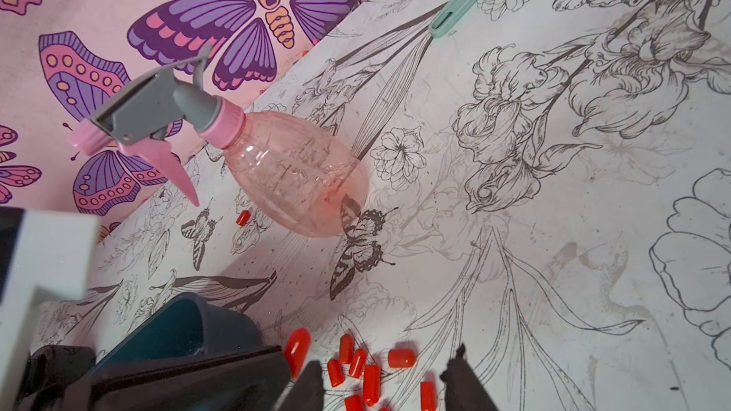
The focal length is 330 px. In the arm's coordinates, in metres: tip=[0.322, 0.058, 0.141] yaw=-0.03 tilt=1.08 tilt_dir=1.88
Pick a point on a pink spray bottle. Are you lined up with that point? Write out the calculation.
Pink spray bottle: at (297, 170)
Spot straight below the gripper: (504, 387)
Offset right in the picture ≈ -0.109 m
Offset up in the picture ≈ 0.131 m
Picture right, in the arm's axes = (cos(yaw), sin(yaw)) = (cos(-0.03), sin(-0.03)) = (1.000, -0.030)
Picture up, in the arm's axes = (-sin(yaw), cos(yaw)) = (0.030, 1.000)
Move = offset right * picture right + offset up * picture up = -0.109 * (1.000, -0.030) + 0.131 * (0.030, 1.000) = (-0.105, 0.134) m
Goal = tip + move = (0.322, 0.058) + (-0.105, 0.134) = (0.217, 0.192) m
Length of the move = sqrt((-0.105)^2 + 0.134^2) = 0.170 m
Lined up (within 0.02 m)? 0.170 >= 0.02, so no
